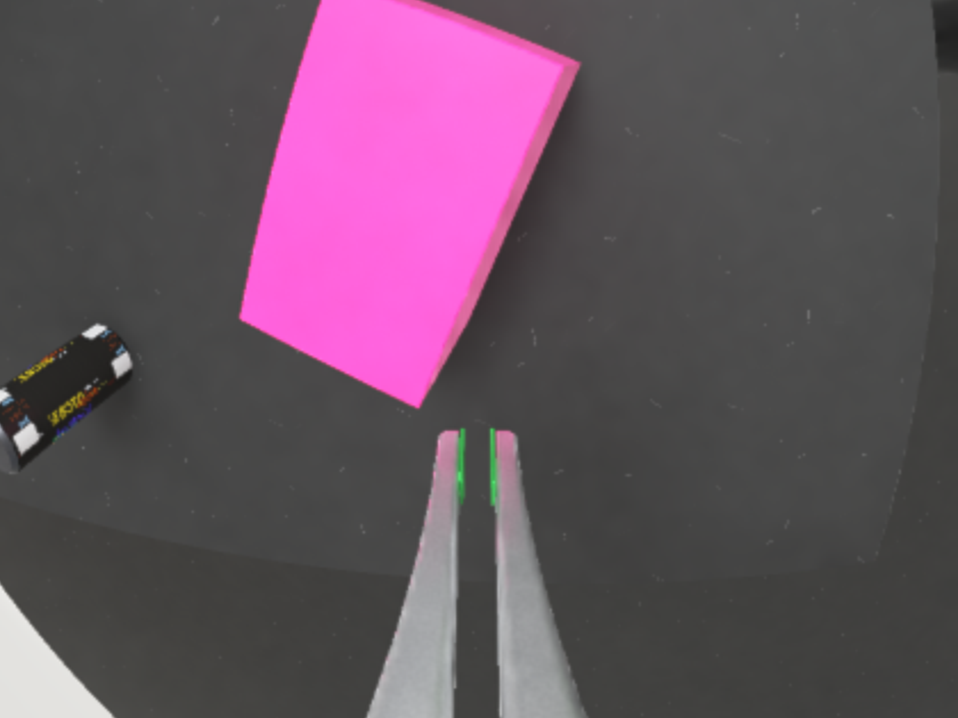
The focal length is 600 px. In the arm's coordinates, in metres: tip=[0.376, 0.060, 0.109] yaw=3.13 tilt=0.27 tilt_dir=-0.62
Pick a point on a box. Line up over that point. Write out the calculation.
Box: pixel (398, 183)
Spot straight below the gripper: (563, 210)
Offset right in the image ≈ -0.052 m
Offset up in the image ≈ 0.030 m
Image right, in the arm's axes = (cos(yaw), sin(yaw)) = (cos(3.13), sin(3.13)) = (-1.000, 0.012)
Image up, in the arm's axes = (-sin(yaw), cos(yaw)) = (-0.012, -1.000)
Move = offset right × image right + offset up × image up = -0.052 × (-1.000, 0.012) + 0.030 × (-0.012, -1.000) = (0.052, -0.031) m
New position = tip + move = (0.376, 0.060) + (0.052, -0.031) = (0.428, 0.029) m
Distance to move = √(0.052² + (-0.031)²) = 0.061 m
Lined up already (within 0.02 m)? 0.061 ≥ 0.02, so no
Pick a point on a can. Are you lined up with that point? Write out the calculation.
Can: pixel (51, 397)
Spot straight below the gripper: (563, 210)
Offset right in the image ≈ -0.317 m
Offset up in the image ≈ -0.117 m
Image right, in the arm's axes = (cos(yaw), sin(yaw)) = (cos(3.13), sin(3.13)) = (-1.000, 0.012)
Image up, in the arm's axes = (-sin(yaw), cos(yaw)) = (-0.012, -1.000)
Move = offset right × image right + offset up × image up = -0.317 × (-1.000, 0.012) + (-0.117) × (-0.012, -1.000) = (0.318, 0.113) m
New position = tip + move = (0.376, 0.060) + (0.318, 0.113) = (0.694, 0.173) m
Distance to move = √(0.318² + 0.113²) = 0.337 m
Lined up (within 0.02 m)? 0.337 ≥ 0.02, so no
